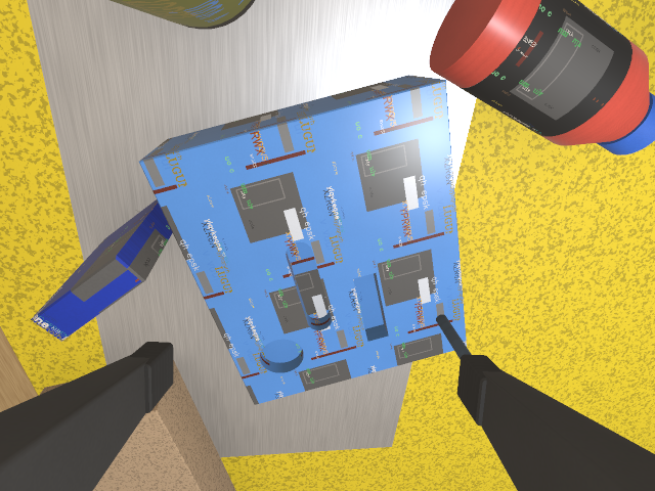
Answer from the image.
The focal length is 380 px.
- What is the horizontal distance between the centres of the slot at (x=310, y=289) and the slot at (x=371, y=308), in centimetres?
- 3.5 centimeters
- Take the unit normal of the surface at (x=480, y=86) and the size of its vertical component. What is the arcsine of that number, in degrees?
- 25 deg
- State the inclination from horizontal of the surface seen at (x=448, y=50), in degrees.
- 90 deg
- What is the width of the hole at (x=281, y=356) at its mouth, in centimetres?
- 2.4 centimeters
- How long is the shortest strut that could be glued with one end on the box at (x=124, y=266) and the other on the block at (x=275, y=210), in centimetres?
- 0.7 centimeters
